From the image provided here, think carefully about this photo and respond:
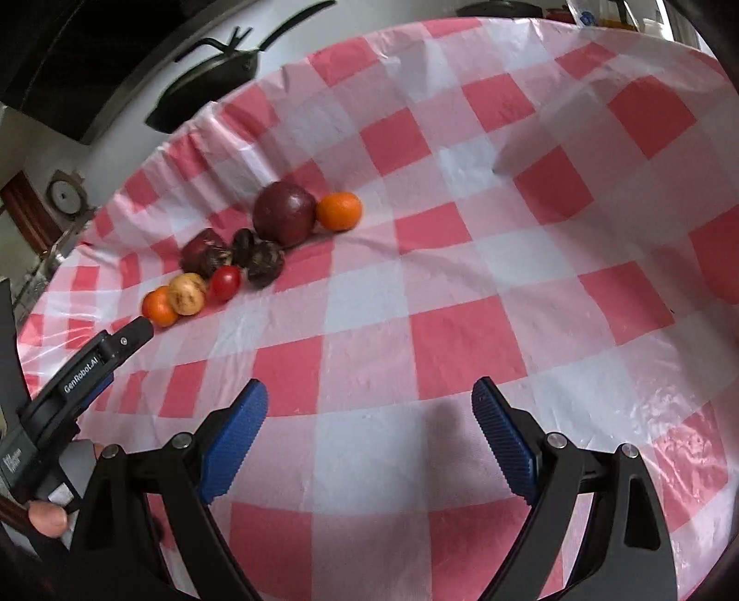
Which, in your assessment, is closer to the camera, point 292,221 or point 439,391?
point 439,391

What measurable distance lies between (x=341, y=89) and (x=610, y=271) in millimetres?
265

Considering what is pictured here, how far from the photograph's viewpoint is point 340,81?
0.663 ft

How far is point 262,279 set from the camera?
0.23 meters

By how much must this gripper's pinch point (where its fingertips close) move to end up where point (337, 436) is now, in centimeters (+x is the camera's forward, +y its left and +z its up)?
(0.5, 1.8, -3.0)

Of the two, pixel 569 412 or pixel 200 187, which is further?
pixel 200 187

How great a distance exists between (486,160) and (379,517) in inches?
10.62

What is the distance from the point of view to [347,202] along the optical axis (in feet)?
0.77

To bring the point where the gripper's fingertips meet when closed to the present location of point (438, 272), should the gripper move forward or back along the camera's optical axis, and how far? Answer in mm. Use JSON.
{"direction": "forward", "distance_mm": 54}

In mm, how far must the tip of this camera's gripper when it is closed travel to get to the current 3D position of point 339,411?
30

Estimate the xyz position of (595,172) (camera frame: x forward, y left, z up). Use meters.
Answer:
(0.137, -0.158, 0.095)

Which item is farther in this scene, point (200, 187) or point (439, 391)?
point (200, 187)

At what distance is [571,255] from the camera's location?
0.15m

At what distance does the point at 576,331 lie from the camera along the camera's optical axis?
0.12 meters

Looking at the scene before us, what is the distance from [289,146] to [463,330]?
245mm

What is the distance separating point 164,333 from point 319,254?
21.3 centimetres

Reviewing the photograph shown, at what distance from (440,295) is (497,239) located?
6.4 cm

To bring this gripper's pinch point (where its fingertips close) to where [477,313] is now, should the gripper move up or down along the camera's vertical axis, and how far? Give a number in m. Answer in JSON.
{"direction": "up", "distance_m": 0.033}

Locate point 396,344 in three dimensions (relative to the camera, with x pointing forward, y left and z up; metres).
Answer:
(0.160, -0.014, -0.021)

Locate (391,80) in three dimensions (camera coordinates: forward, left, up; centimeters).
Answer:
(19.9, -1.9, 20.7)

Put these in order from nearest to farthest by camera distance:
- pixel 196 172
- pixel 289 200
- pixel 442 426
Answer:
pixel 442 426
pixel 289 200
pixel 196 172

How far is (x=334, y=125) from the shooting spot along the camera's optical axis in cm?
23.5

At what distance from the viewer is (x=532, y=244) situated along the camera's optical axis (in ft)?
0.56

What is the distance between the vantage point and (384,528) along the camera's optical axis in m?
0.10

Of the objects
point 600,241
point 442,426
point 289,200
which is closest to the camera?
point 442,426

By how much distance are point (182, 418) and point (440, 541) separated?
0.20 metres

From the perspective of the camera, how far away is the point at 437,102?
0.21 meters
